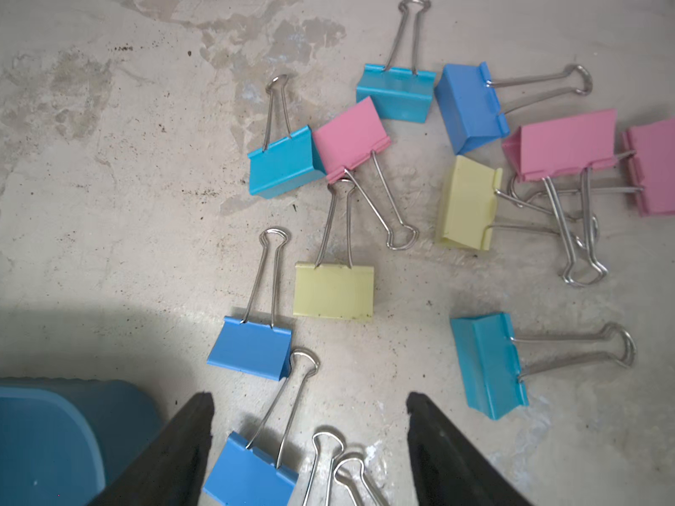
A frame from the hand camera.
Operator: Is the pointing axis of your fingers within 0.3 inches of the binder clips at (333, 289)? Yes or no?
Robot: no
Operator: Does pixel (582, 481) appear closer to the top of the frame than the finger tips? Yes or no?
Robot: No.
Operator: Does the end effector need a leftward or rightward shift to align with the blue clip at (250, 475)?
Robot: Left, as far as I can tell.
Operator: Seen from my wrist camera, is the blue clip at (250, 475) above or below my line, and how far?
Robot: A correction of 4.4 inches down.
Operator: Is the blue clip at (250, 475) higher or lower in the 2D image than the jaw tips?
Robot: The blue clip at (250, 475) is lower in the 2D image.
